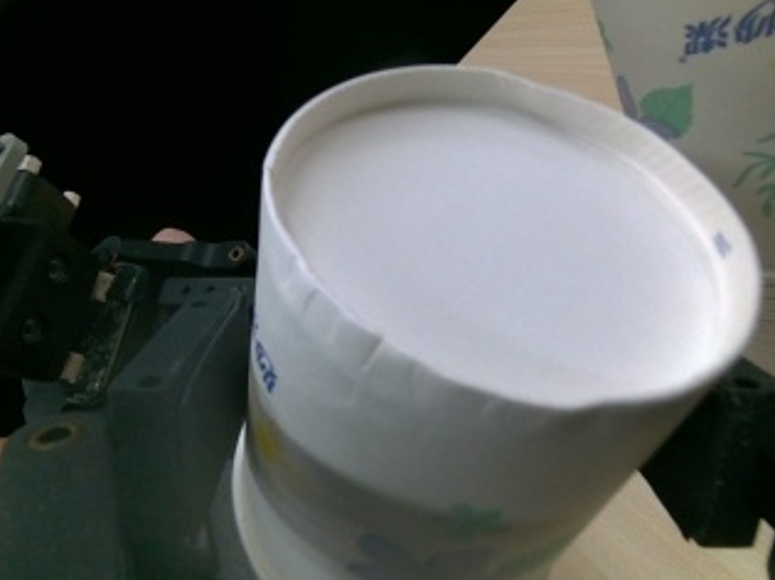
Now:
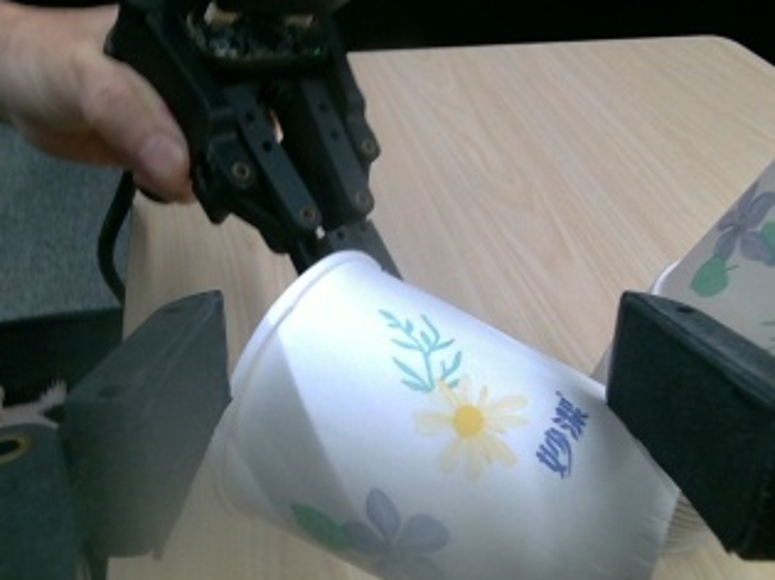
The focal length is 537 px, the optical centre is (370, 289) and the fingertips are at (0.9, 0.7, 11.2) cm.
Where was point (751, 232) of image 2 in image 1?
[641, 119]
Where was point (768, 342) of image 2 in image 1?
[758, 198]
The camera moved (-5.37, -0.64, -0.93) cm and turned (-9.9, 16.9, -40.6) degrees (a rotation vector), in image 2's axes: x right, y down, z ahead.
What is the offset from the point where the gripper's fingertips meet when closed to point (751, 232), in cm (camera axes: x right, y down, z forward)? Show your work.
Same point in image 1: (641, 119)
Lens distortion: small
Without the rotation = (641, 119) rotated by (9.9, -16.9, 40.6) degrees = (550, 199)
Shift in x = 550 - 751 = -201 px
Pixels from centre = 550 - 370 = 180 px
Depth = (focal length * move right - pixels from centre * move ahead) / shift = (537 * (-5.37) - 180 * (-0.93)) / (-201) = (-2883.69 - (-167.4)) / (-201) = -2716.29 / (-201) = 13.5 cm
Right of the camera = (x - centre x) * depth / focal length = (751 - 370) * 13.5 / 537 = 9.6 cm
Down from the camera = (y - centre y) * depth / focal length = (232 - 289) * 13.5 / 537 = -1.4 cm
Offset = (right, down, depth) - fingertips = (9.6, -1.4, 13.5) - (0.9, 0.7, 11.2) = (8.7, -2.1, 2.3) cm
Between the fingers? no
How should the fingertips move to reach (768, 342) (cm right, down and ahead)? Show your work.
Same point in image 1: (758, 198)
Lens distortion: small
Without the rotation = (758, 198) rotated by (9.9, -16.9, 40.6) degrees = (565, 317)
Shift in x = 565 - 768 = -203 px
Pixels from centre = 565 - 370 = 195 px
Depth = (focal length * move right - pixels from centre * move ahead) / shift = (537 * (-5.37) - 195 * (-0.93)) / (-203) = (-2883.69 - (-181.35)) / (-203) = -2702.34 / (-203) = 13.3 cm
Right of the camera = (x - centre x) * depth / focal length = (768 - 370) * 13.3 / 537 = 9.9 cm
Down from the camera = (y - centre y) * depth / focal length = (342 - 289) * 13.3 / 537 = 1.3 cm
Offset = (right, down, depth) - fingertips = (9.9, 1.3, 13.3) - (0.9, 0.7, 11.2) = (9.0, 0.6, 2.1) cm
Between the fingers? no
